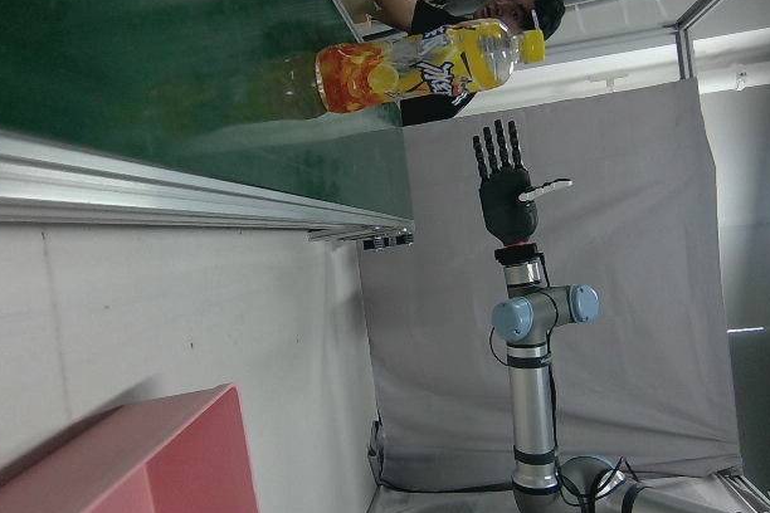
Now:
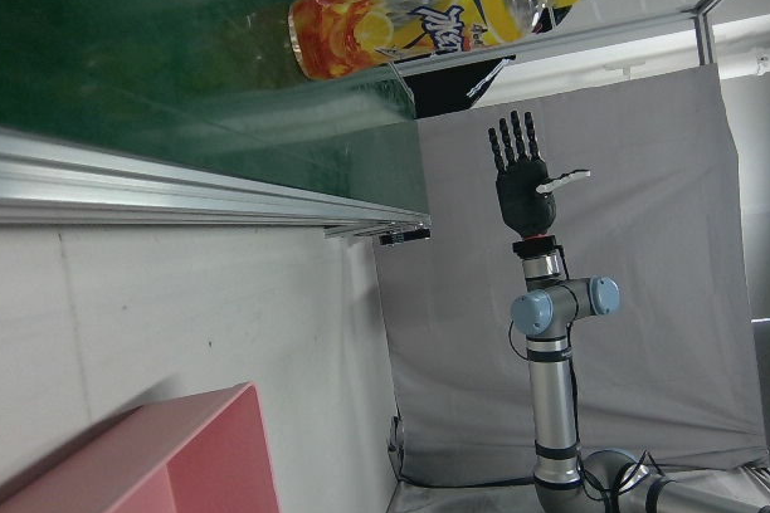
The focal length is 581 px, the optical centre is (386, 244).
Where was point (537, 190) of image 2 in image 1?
[520, 198]
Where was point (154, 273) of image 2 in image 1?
[136, 273]
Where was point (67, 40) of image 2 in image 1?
[60, 43]
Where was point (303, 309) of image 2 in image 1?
[286, 312]
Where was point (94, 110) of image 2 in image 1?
[85, 111]
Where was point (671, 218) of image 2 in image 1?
[650, 228]
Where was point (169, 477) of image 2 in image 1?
[148, 477]
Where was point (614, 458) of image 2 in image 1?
[591, 464]
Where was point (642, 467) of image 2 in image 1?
[618, 473]
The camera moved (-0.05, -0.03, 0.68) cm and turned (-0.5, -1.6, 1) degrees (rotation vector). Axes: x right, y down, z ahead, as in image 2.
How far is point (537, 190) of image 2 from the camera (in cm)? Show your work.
Same point in image 1: (520, 198)
Lens distortion: small
Without the rotation = (520, 198) rotated by (0.5, 1.6, -1) degrees = (536, 190)
Disparity in x = 536 - 537 = -1 px, too small to triangulate
Depth ≈ 120.3 cm
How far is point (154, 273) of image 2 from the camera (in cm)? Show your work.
Same point in image 1: (136, 273)
Lens distortion: small
Without the rotation = (136, 273) rotated by (0.5, 1.6, -1) degrees = (156, 272)
Disparity in x = 156 - 154 = 2 px, too small to triangulate
Depth ≈ 57.7 cm
